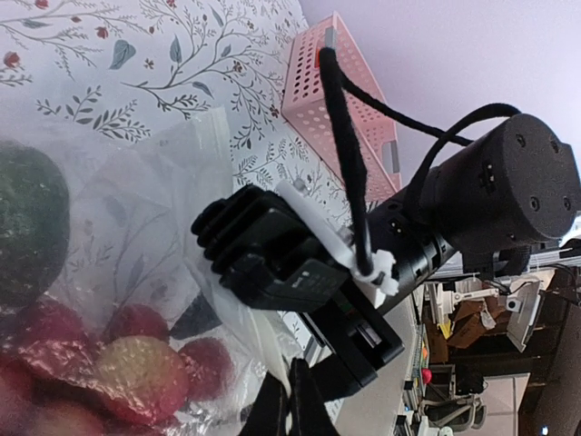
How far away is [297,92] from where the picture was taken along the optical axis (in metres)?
0.380

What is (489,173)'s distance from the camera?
0.107 metres

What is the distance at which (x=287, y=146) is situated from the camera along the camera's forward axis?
383 millimetres

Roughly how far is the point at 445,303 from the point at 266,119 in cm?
128.9

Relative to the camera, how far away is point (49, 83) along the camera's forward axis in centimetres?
14.6

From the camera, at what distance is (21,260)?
11.6 cm

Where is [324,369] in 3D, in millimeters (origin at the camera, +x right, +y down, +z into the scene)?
(17, 70, 127)

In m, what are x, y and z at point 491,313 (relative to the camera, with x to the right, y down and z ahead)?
(2.902, 1.423, 3.596)

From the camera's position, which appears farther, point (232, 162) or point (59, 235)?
point (232, 162)

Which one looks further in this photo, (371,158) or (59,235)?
(371,158)

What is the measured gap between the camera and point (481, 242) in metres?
0.124

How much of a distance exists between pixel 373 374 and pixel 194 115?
0.238 meters

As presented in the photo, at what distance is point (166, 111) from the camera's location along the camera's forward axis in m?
0.230

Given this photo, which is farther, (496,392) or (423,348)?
(496,392)

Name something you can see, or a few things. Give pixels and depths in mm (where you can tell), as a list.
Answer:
- clear zip-top bag (137, 201)
- floral tablecloth (182, 64): 249 mm
- pink lattice basket (313, 112): 368 mm

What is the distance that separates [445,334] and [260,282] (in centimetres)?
452.7

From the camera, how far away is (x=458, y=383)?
8.621 feet

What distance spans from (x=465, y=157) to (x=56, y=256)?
0.709 ft
